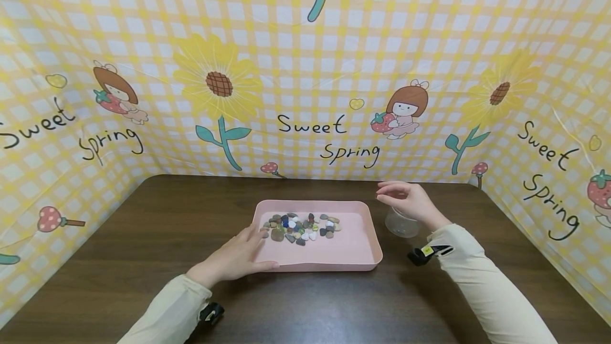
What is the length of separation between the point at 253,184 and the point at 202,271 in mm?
372

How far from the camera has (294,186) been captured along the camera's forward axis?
0.693 metres

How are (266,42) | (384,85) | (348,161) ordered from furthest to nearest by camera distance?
(348,161)
(384,85)
(266,42)

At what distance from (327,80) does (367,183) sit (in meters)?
0.378

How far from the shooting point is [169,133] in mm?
559

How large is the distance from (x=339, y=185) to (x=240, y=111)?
36.1 centimetres

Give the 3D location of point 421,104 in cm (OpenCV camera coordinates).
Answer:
(23.9, -16.9, 52.5)

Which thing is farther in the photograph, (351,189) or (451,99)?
(351,189)

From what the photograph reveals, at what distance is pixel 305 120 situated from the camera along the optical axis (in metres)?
0.530

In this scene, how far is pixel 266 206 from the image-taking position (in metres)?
0.591

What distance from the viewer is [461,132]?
1.937ft

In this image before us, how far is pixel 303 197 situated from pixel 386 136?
0.286 m

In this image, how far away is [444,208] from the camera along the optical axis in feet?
2.076

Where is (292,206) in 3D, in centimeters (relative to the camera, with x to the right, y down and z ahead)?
(-5.9, 9.7, 59.4)

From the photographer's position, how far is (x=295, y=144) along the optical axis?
0.585 metres

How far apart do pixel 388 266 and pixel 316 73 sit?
1.495 ft

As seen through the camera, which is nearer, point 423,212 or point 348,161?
point 423,212

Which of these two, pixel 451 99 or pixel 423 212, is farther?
pixel 451 99

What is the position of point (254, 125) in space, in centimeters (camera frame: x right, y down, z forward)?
(-14.5, -12.3, 55.5)

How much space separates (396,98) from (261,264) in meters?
0.465

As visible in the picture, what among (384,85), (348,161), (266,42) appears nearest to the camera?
(266,42)

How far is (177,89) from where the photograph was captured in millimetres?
496

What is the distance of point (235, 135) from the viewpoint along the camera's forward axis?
0.583 metres
